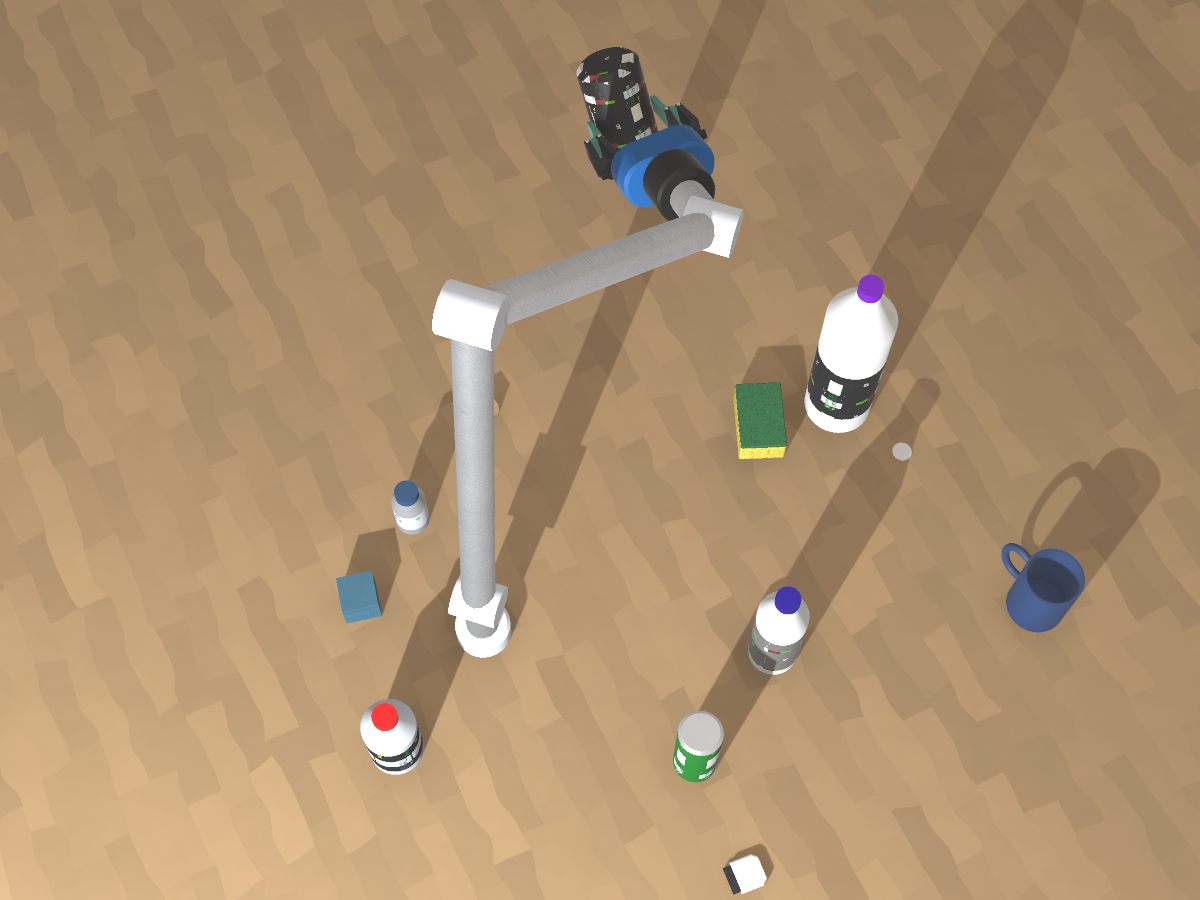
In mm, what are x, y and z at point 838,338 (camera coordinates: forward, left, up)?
(2081, -288, 135)

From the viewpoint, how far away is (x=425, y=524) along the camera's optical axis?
221.9 cm

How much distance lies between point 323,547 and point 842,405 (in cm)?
69.1

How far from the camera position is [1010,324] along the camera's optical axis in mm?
2358

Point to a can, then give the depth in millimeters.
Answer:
(698, 746), 1973 millimeters

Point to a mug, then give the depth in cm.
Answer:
(1042, 587), 219.4 cm

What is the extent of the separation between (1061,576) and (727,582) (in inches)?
16.43

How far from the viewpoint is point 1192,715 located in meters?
2.13

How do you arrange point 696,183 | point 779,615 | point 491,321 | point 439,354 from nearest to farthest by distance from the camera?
point 491,321 → point 696,183 → point 779,615 → point 439,354

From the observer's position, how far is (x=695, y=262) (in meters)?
2.40

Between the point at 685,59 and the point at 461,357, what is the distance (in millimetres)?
1085

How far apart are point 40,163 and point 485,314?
1178 millimetres

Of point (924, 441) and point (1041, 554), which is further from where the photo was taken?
point (924, 441)

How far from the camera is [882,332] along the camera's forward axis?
6.786 ft

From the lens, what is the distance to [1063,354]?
2339mm

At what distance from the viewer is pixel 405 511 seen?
2.16 m

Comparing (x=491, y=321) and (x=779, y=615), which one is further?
(x=779, y=615)

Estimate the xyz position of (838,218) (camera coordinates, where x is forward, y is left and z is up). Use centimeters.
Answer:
(242.8, -33.6, 32.6)

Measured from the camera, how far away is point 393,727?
1.98 m
